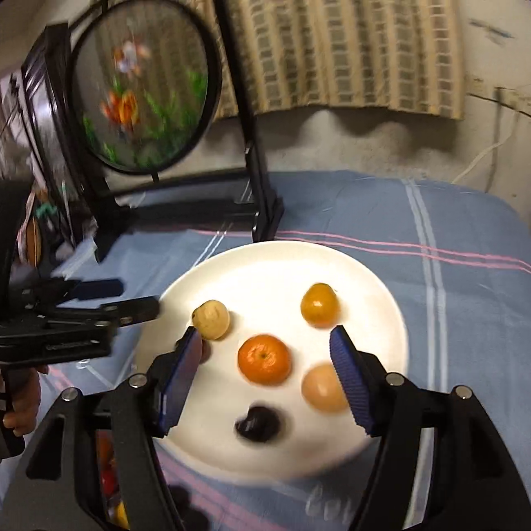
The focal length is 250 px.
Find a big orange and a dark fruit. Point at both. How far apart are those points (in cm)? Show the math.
Big orange: pixel (264, 358), depth ≈ 19.2 cm
Dark fruit: pixel (262, 425), depth ≈ 15.7 cm
Offset across the image ≈ 4.2 cm
Depth offset = 19.2 - 15.7 = 3.5 cm
Total distance = √(offset across the image² + depth offset²) = √(4.2² + 3.5²) = 5.5 cm
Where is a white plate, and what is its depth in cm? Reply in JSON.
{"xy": [262, 282], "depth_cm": 29.0}
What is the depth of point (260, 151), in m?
0.29
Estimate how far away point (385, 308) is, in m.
0.21
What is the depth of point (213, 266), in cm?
30.0
